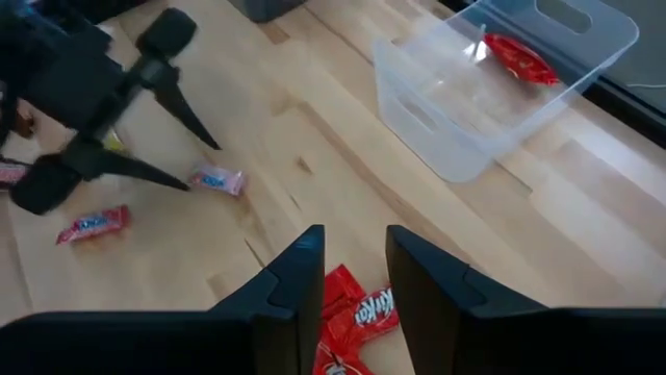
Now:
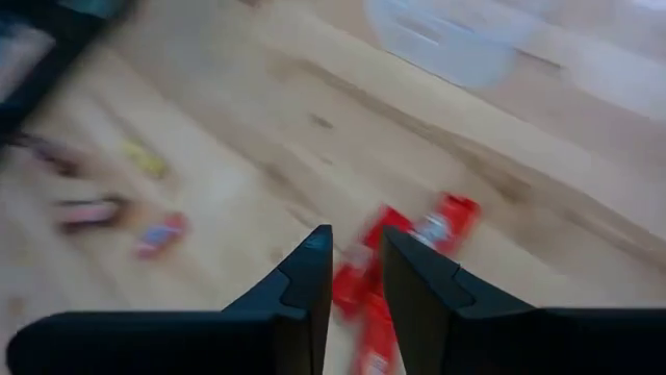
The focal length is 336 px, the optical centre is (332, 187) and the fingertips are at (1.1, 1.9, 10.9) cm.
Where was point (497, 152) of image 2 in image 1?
[457, 247]
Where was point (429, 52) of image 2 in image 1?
[423, 138]
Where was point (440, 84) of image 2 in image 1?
[424, 169]
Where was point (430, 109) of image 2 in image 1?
[408, 188]
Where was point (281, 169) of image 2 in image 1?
[250, 197]
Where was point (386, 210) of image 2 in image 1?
[339, 269]
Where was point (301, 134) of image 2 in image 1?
[280, 171]
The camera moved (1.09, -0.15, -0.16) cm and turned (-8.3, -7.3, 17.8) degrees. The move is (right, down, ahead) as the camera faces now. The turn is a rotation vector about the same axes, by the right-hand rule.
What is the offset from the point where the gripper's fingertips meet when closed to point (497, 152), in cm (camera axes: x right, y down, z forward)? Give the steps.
In image 1: (457, 247)
Lens distortion: small
Without the rotation = (457, 247) rotated by (8.3, 7.3, -17.8) degrees = (512, 151)
Parallax in x = 512 − 497 = 15 px
Pixels from centre = 512 − 332 = 180 px
Depth = (focal length × move right − pixels from centre × move ahead) ÷ parallax = (336 × 1.09 − 180 × (-0.16)) ÷ 15 = (366.24 − (-28.8)) ÷ 15 = 395.04 ÷ 15 = 26.3 cm
Right of the camera = (x − centre x) × depth ÷ focal length = (497 − 332) × 26.3 ÷ 336 = 12.9 cm
Down from the camera = (y − centre y) × depth ÷ focal length = (152 − 187) × 26.3 ÷ 336 = -2.7 cm
Offset = (right, down, depth) − fingertips = (12.9, -2.7, 26.3) − (1.1, 1.9, 10.9) = (11.8, -4.6, 15.4) cm
Would the fingertips close on that exact spot? no
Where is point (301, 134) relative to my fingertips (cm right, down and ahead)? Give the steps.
In image 1: (280, 171)
Lens distortion: small
Without the rotation = (280, 171) rotated by (8.3, 7.3, -17.8) degrees = (312, 133)
Parallax in x = 312 − 301 = 11 px
Pixels from centre = 312 − 332 = -20 px
Depth = (focal length × move right − pixels from centre × move ahead) ÷ parallax = (336 × 1.09 − (-20) × (-0.16)) ÷ 11 = (366.24 − 3.2) ÷ 11 = 363.04 ÷ 11 = 33.0 cm
Right of the camera = (x − centre x) × depth ÷ focal length = (301 − 332) × 33.0 ÷ 336 = -3.0 cm
Down from the camera = (y − centre y) × depth ÷ focal length = (134 − 187) × 33.0 ÷ 336 = -5.2 cm
Offset = (right, down, depth) − fingertips = (-3.0, -5.2, 33.0) − (1.1, 1.9, 10.9) = (-4.1, -7.1, 22.1) cm
Would the fingertips close on that exact spot? no
